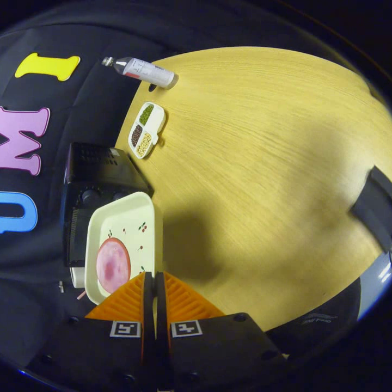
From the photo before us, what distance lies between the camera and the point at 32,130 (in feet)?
1.547

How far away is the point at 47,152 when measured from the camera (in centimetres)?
56.3

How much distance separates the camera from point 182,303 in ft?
0.295

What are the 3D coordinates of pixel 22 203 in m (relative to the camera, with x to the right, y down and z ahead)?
(-0.856, 0.035, 0.580)

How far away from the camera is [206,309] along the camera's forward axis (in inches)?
3.32

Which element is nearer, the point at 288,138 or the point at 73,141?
the point at 288,138

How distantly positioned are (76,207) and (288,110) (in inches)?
16.01

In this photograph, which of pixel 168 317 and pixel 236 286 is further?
pixel 236 286

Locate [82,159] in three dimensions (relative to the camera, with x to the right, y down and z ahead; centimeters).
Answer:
(-25.1, -9.9, 33.6)

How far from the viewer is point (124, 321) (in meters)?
0.066

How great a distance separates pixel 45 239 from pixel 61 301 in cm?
47.6

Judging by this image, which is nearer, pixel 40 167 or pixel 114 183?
pixel 114 183

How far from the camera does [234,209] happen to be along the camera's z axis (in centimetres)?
24.9

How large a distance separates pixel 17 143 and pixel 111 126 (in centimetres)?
46.3

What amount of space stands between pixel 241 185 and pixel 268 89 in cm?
17.5

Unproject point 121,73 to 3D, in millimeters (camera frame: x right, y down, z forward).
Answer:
(-145, -333, 292)

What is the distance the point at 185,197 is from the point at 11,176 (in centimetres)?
83.9

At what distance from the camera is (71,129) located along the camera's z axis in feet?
1.928

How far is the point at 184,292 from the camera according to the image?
0.105 metres

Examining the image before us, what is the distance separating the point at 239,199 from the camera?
9.63 inches

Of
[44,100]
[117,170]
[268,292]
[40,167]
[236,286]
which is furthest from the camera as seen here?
[40,167]

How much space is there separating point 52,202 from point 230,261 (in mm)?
896

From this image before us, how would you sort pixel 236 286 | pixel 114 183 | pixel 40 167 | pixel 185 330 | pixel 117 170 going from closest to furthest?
pixel 185 330, pixel 236 286, pixel 114 183, pixel 117 170, pixel 40 167
